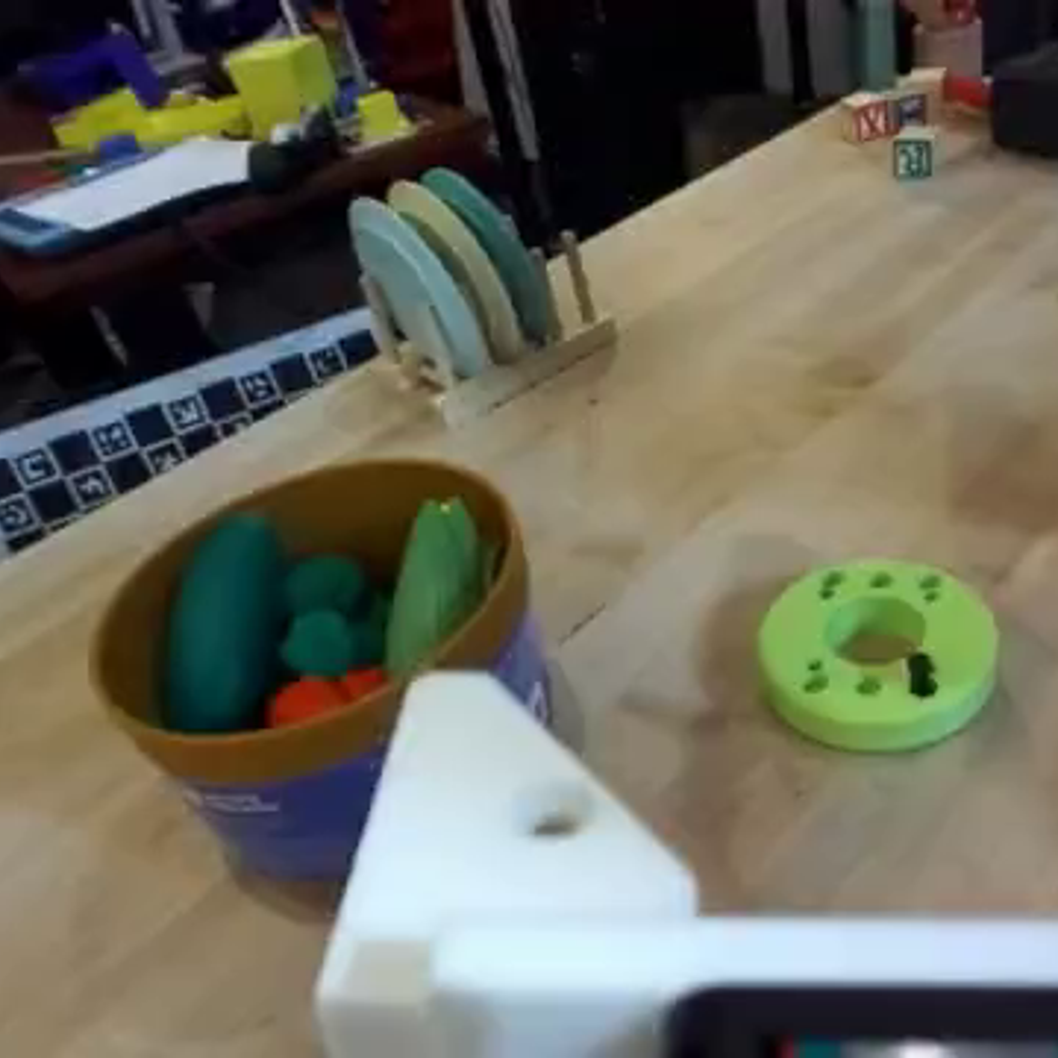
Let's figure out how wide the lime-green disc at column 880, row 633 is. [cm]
8.5cm
